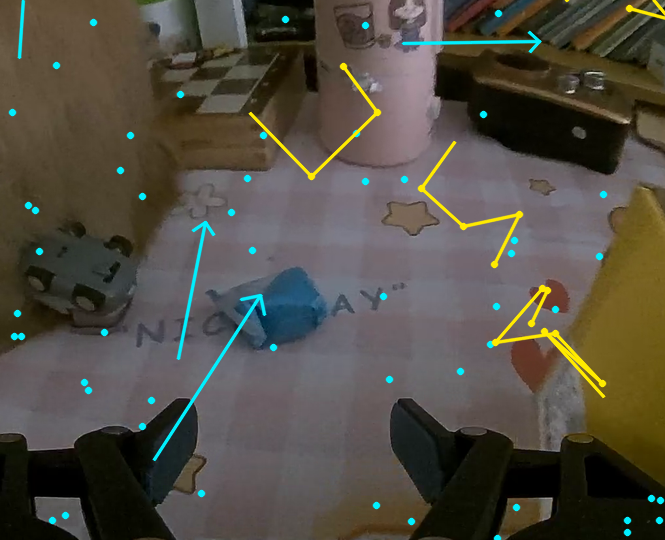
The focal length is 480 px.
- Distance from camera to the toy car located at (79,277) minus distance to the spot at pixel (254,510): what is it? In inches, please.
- 1.6 in
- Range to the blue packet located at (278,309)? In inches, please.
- 8.7 in
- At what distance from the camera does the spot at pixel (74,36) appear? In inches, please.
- 8.0 in
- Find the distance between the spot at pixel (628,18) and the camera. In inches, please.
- 16.0 in
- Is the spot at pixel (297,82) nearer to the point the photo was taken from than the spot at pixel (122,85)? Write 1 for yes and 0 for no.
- 0
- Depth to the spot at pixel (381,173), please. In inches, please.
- 13.2 in
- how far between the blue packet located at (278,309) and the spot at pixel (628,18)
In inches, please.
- 19.3 in
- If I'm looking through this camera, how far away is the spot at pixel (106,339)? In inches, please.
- 9.3 in
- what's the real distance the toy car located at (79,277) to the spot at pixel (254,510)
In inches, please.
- 5.4 in
